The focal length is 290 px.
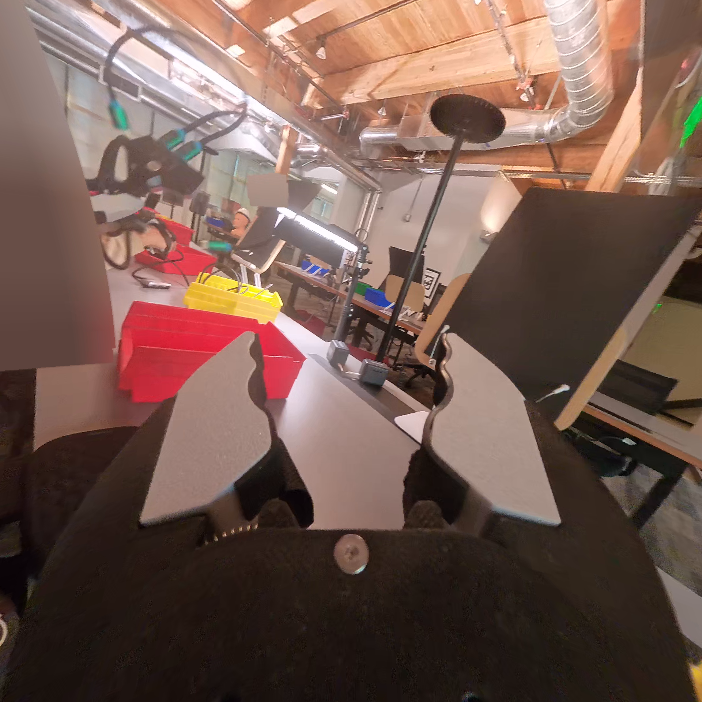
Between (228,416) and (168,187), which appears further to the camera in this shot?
(168,187)

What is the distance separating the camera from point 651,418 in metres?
1.730

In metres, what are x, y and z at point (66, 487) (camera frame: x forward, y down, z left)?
(0.288, 0.134, 0.278)

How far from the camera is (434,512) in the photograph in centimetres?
5.9

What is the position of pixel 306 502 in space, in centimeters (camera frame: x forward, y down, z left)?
(28.0, 14.4, 4.3)

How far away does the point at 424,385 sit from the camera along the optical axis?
10.428ft

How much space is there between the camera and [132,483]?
0.064 m

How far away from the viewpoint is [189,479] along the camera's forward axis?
6.5cm

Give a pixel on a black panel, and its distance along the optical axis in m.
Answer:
[569, 304], 0.540 m

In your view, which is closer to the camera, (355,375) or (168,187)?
(168,187)

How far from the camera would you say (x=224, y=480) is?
65mm

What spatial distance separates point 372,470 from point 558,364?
0.379 m

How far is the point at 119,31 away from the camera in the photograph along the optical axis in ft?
14.081

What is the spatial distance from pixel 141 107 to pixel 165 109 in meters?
0.550

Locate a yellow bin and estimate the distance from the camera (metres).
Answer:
[231, 298], 0.959 metres

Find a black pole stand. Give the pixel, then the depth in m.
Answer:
[416, 258], 1.785 m

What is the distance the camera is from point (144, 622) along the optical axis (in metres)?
0.042

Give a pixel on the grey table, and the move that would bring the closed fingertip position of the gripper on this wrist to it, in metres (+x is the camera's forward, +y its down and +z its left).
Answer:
[342,437], offset (0.416, 0.172, 0.017)

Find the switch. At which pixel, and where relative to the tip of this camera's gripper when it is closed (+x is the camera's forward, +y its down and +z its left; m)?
(163, 167), offset (0.219, -0.218, 0.231)

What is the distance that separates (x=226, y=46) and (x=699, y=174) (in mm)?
6342

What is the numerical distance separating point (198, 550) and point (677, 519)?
11.997ft
